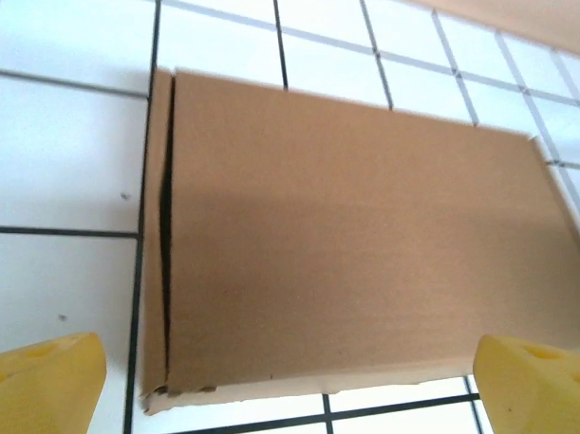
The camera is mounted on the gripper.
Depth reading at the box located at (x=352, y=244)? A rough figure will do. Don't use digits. Eight inches
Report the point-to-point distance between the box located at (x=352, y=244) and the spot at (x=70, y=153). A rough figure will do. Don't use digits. Seven inches
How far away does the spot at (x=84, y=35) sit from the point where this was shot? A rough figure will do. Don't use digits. Ten inches
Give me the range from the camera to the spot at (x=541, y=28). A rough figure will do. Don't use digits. Twenty inches
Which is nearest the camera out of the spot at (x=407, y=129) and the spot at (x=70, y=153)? The spot at (x=70, y=153)
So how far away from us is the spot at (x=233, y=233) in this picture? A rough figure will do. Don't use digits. Seven inches
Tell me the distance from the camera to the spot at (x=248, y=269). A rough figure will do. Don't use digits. Seven inches
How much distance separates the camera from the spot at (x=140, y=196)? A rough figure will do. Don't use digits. Eight inches
